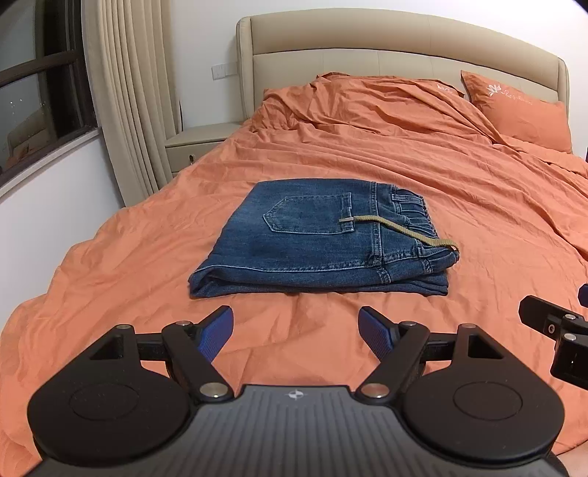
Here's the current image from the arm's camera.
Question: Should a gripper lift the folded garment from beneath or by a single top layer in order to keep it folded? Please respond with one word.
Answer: Beneath

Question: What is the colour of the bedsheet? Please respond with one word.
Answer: Orange

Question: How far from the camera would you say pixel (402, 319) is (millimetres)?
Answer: Approx. 287 mm.

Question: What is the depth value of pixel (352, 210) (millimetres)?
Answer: Approx. 431 mm.

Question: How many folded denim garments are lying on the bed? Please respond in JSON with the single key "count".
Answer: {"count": 1}

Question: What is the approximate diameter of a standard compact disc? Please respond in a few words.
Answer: About 12 centimetres

